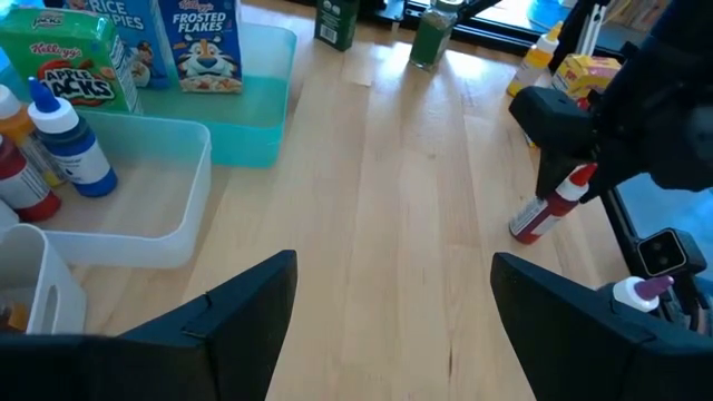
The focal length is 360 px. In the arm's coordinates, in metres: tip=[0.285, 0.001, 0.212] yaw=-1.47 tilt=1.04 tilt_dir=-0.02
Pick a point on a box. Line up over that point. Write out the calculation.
Box: at (62, 46)
Where the gripper would land: below the picture
Error right in the picture ~ -0.237 m
Error up in the picture ~ 0.228 m
Picture right, in the arm's axes = (cos(yaw), sin(yaw)) = (cos(-1.47), sin(-1.47)) = (0.101, -0.995)
Picture up, in the arm's axes = (-sin(yaw), cos(yaw)) = (0.995, 0.101)
Move = error right * picture right + error up * picture up = -0.237 * (0.101, -0.995) + 0.228 * (0.995, 0.101) = (0.203, 0.259) m
Goal = tip + move = (0.285, 0.001) + (0.203, 0.259) = (0.488, 0.260) m
Distance to move = sqrt(0.203**2 + 0.259**2) = 0.329 m
Already lined up (within 0.02 m)? 0.329 >= 0.02, so no
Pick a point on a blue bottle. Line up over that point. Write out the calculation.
Blue bottle: at (65, 134)
Where the gripper would land: below the picture
Error right in the picture ~ -0.221 m
Error up in the picture ~ 0.165 m
Picture right, in the arm's axes = (cos(yaw), sin(yaw)) = (cos(-1.47), sin(-1.47)) = (0.101, -0.995)
Picture up, in the arm's axes = (-sin(yaw), cos(yaw)) = (0.995, 0.101)
Move = error right * picture right + error up * picture up = -0.221 * (0.101, -0.995) + 0.165 * (0.995, 0.101) = (0.142, 0.237) m
Goal = tip + move = (0.285, 0.001) + (0.142, 0.237) = (0.427, 0.238) m
Distance to move = sqrt(0.142**2 + 0.237**2) = 0.276 m
Already lined up (within 0.02 m)? 0.276 >= 0.02, so no
